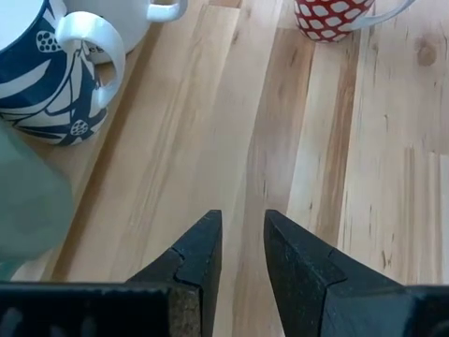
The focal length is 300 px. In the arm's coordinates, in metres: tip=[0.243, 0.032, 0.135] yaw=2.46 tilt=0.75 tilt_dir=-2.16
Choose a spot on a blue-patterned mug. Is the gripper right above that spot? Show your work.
Blue-patterned mug: pixel (2, 51)
Going straight down, the gripper lands at: (247, 265)
Gap right in the picture ≈ -0.114 m
Gap up in the picture ≈ 0.085 m
Picture right, in the arm's axes = (cos(yaw), sin(yaw)) = (cos(2.46), sin(2.46)) = (-0.777, 0.630)
Picture up, in the arm's axes = (-sin(yaw), cos(yaw)) = (-0.630, -0.777)
Move = gap right × picture right + gap up × picture up = -0.114 × (-0.777, 0.630) + 0.085 × (-0.630, -0.777) = (0.035, -0.138) m
New position = tip + move = (0.243, 0.032) + (0.035, -0.138) = (0.278, -0.106) m
Distance to move = √(0.035² + (-0.138)²) = 0.142 m
Lined up (within 0.02 m)? 0.142 ≥ 0.02, so no
